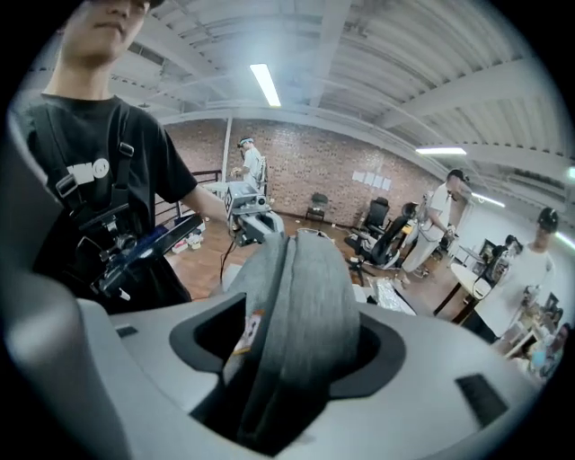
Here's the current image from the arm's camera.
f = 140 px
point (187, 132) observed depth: 110.8 in
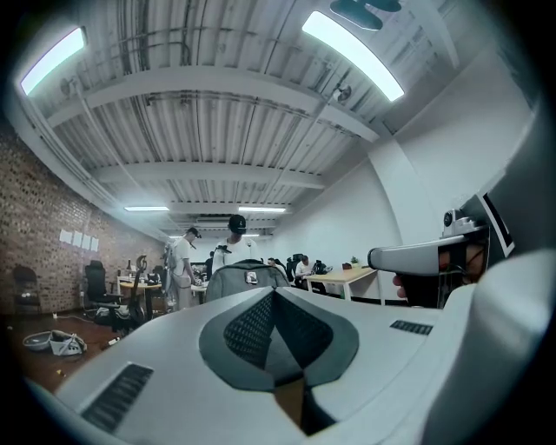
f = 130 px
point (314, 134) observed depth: 71.9 in
